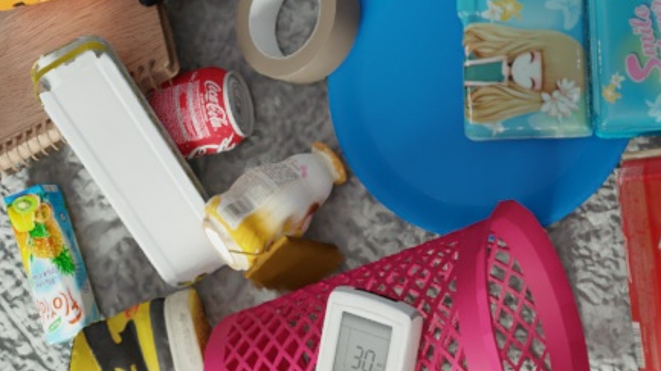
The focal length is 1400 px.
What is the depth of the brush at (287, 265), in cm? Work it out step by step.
Opposite edges: (248, 279), (337, 247)
Actual size across the view ≈ 6.8 cm
Apparent size = √((337 - 248)² + (279 - 247)²) = 95 px
Distance from the camera = focal length · actual size / apparent size = 1400 · 6.8 / 95 = 100.2 cm
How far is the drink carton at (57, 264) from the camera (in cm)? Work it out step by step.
Opposite edges: (29, 187), (75, 337)
Actual size across the view ≈ 12.5 cm
Apparent size = √((75 - 29)² + (337 - 187)²) = 157 px
Distance from the camera = focal length · actual size / apparent size = 1400 · 12.5 / 157 = 111.5 cm
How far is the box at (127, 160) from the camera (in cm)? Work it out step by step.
Opposite edges: (59, 47), (210, 273)
Actual size across the view ≈ 20.0 cm
Apparent size = √((210 - 59)² + (273 - 47)²) = 272 px
Distance from the camera = focal length · actual size / apparent size = 1400 · 20.0 / 272 = 102.9 cm
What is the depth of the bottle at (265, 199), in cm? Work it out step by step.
Opposite edges: (212, 244), (341, 159)
Actual size across the view ≈ 11.3 cm
Apparent size = √((341 - 212)² + (244 - 159)²) = 154 px
Distance from the camera = focal length · actual size / apparent size = 1400 · 11.3 / 154 = 102.7 cm
